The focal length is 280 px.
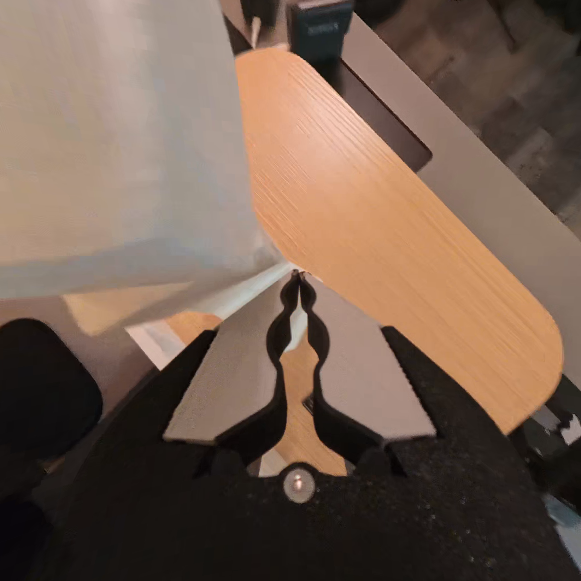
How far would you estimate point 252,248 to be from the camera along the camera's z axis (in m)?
0.112

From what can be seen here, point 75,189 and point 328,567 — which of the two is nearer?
point 328,567

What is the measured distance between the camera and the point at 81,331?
0.408m

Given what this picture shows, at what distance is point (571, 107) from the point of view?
1.200 m

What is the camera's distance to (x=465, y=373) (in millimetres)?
198

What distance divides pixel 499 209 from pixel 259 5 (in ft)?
1.442

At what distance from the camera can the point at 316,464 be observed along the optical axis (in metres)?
0.206

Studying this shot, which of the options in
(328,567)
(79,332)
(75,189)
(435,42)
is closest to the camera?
(328,567)

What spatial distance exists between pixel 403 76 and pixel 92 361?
602mm

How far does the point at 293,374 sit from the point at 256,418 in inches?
5.91

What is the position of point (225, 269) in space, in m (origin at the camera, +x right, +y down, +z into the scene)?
(-0.021, -0.006, 0.096)

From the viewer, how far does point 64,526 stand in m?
0.049

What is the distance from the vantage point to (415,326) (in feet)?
0.669

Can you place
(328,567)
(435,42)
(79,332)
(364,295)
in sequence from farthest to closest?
(435,42) > (79,332) > (364,295) > (328,567)

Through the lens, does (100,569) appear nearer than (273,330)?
Yes

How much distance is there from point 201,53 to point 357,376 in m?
0.090

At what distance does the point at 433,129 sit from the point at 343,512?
496mm

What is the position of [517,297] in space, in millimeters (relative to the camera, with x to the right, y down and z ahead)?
(163, 6, 197)

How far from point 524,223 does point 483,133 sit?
3.673ft

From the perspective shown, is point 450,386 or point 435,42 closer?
point 450,386

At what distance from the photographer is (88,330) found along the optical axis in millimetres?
380

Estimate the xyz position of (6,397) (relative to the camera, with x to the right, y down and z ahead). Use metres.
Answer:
(-0.372, 0.143, 0.386)

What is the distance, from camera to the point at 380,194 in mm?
213
